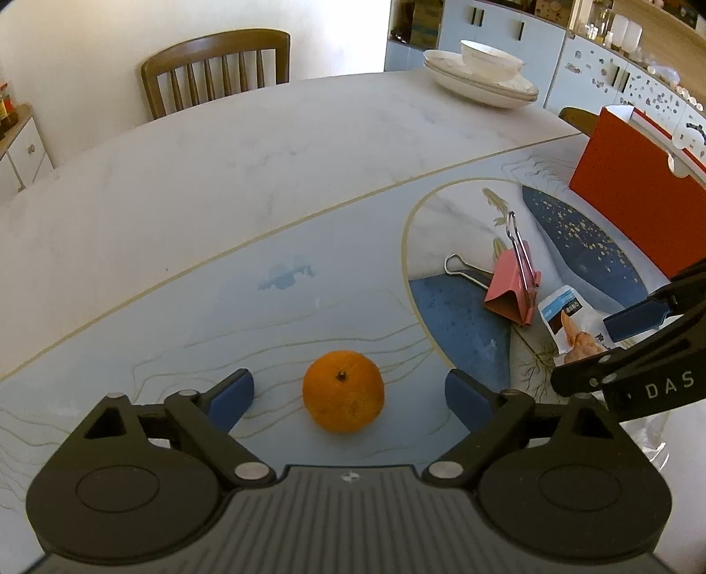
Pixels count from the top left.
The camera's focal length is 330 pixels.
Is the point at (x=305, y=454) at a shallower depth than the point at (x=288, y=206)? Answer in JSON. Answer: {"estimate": true}
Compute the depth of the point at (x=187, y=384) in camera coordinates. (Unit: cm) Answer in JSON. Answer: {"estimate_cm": 15.5}
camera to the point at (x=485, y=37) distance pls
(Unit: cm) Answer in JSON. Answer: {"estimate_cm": 162.9}
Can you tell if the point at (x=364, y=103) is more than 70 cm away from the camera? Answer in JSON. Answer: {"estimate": false}
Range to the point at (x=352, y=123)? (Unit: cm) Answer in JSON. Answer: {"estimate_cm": 33.4}
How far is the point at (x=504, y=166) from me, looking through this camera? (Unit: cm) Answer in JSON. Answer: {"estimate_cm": 30.9}
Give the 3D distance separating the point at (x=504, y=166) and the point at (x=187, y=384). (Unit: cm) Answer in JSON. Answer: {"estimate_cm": 34.8}
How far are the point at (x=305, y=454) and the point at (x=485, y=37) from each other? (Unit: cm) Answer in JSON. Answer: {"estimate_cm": 257.2}
